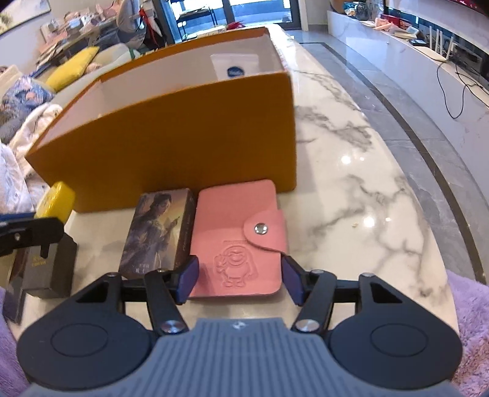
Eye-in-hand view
**Question:** How wide is the pink wallet, for grasping purposes?
**Answer:** 8 cm

**Question:** Say the depth of the pink wallet.
**Answer:** 17 cm

**Question:** What's the range from the camera to the picture card box?
**Answer:** 19 cm

